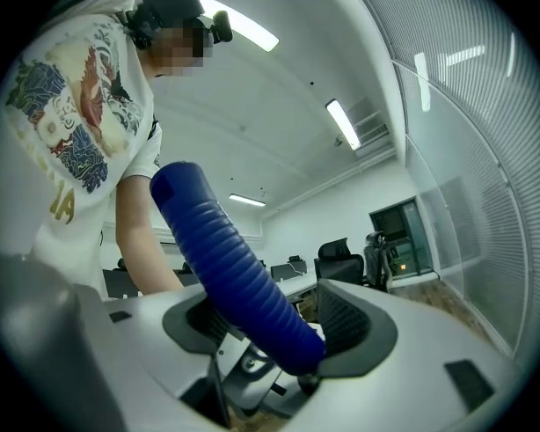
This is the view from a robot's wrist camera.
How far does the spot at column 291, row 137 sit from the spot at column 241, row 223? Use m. 3.618
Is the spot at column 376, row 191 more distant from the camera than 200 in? nope
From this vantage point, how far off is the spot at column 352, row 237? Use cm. 307.3
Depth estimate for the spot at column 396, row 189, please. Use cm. 237.6
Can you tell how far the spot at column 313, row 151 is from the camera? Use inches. 125.5
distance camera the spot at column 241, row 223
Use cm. 522.4
